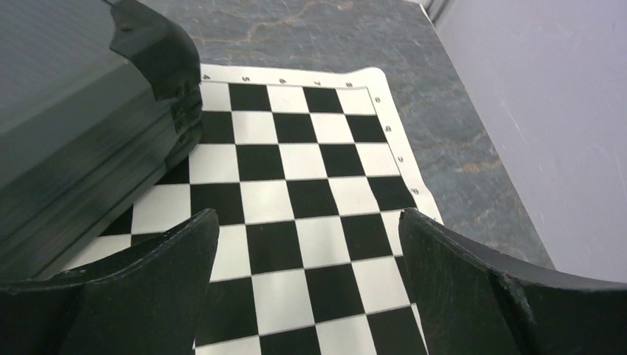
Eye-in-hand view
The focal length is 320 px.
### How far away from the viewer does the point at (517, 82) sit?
0.380m

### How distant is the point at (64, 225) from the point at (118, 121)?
0.061m

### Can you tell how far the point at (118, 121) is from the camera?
0.158m

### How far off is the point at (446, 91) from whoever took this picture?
0.395m

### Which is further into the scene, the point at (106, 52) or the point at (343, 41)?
the point at (343, 41)

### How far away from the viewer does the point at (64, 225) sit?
0.163m

